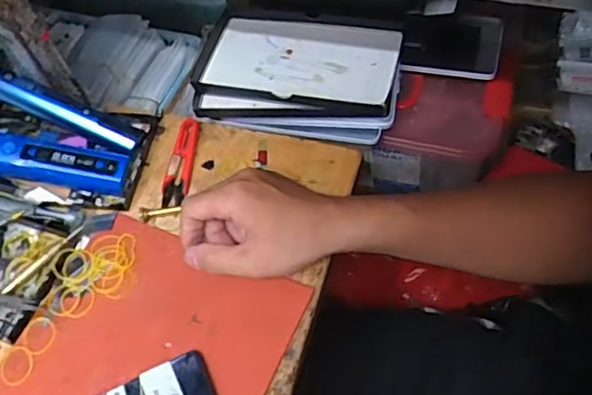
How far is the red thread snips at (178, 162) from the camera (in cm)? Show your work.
Endpoints: (189, 117), (171, 206)
Actual size ≈ 8.7 cm
Size in pixels = √((189 − 171)² + (206 − 117)²) = 91 px
Focal length ≈ 590 px
Depth = focal length × actual size / size in pixels = 590 × 8.7 / 91 = 56.4 cm
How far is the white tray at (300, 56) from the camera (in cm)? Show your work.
Endpoints: (211, 52), (395, 68)
Actual size ≈ 18.6 cm
Size in pixels = √((395 − 211)² + (68 − 52)²) = 185 px
Depth = focal length × actual size / size in pixels = 590 × 18.6 / 185 = 59.3 cm
